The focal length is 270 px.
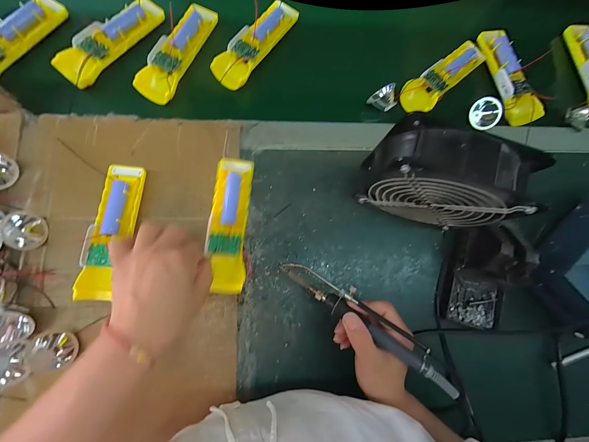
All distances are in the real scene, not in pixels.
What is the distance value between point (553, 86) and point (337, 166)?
1.142ft

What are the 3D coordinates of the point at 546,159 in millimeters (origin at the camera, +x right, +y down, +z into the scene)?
(220, -53, 232)

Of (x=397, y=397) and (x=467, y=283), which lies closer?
(x=397, y=397)

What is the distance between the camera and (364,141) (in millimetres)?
374

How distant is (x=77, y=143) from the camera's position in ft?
1.109

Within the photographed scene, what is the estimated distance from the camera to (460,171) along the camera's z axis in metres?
0.232

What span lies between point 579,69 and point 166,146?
577mm

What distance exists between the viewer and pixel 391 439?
0.721 feet

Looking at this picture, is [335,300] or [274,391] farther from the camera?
[274,391]

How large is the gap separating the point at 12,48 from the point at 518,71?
670 millimetres

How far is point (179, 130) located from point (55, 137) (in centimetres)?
15.1

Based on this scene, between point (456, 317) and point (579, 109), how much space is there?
1.058ft

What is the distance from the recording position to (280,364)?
333 mm

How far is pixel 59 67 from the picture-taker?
1.128 feet

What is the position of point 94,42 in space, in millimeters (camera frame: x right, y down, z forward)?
(-258, -232, 345)

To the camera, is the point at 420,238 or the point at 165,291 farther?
the point at 420,238

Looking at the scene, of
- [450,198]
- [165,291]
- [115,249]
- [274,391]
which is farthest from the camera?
[274,391]

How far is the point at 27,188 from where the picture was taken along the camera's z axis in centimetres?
32.9

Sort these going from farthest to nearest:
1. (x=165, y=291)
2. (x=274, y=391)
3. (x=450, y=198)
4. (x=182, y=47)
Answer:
(x=182, y=47) > (x=274, y=391) > (x=450, y=198) > (x=165, y=291)

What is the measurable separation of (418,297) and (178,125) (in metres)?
0.397

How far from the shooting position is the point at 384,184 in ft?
0.940

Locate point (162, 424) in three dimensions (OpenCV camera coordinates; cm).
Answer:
(-14.9, 22.9, 30.0)

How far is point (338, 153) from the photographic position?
375 mm
